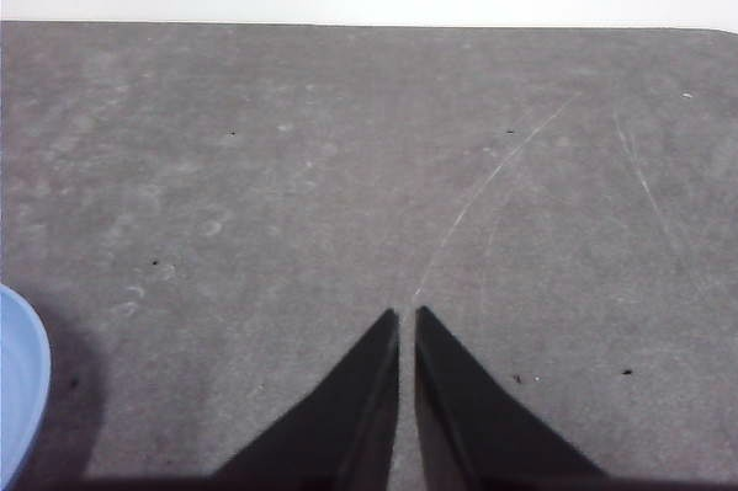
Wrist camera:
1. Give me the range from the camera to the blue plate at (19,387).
Its depth is about 232 mm.
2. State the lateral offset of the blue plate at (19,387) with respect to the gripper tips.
Close to 161 mm left.
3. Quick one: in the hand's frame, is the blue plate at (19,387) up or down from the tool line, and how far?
About 87 mm down.
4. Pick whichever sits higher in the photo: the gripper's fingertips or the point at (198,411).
The gripper's fingertips are higher in the photo.
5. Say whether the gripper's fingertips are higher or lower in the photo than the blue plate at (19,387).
In the photo, the gripper's fingertips appear higher than the blue plate at (19,387).
